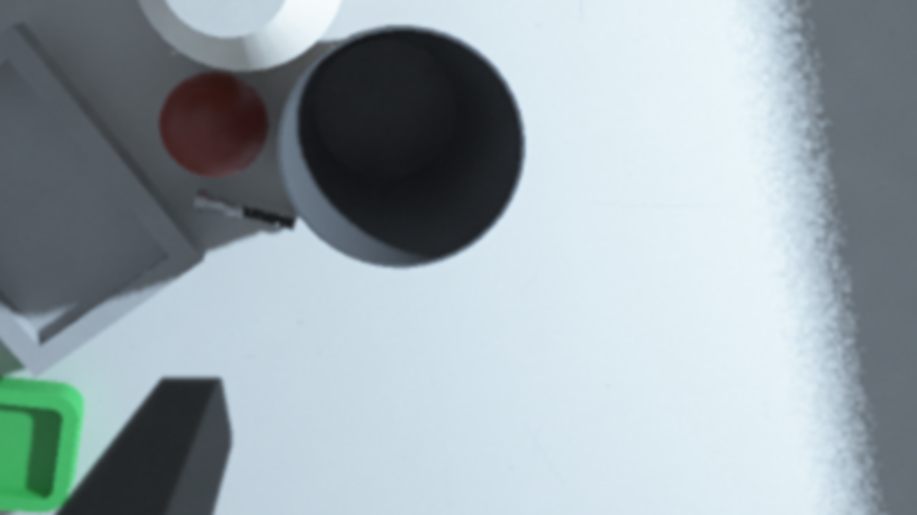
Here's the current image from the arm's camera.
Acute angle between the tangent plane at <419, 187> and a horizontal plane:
82°
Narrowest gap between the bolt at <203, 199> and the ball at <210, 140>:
0.5 in
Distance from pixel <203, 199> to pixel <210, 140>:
1.7 in
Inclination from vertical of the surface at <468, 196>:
6°
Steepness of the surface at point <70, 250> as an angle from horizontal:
0°
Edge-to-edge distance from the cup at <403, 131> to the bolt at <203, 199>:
1.0 in
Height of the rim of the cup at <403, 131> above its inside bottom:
3.6 in
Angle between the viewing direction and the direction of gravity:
17°
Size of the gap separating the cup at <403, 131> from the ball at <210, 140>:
0.5 in
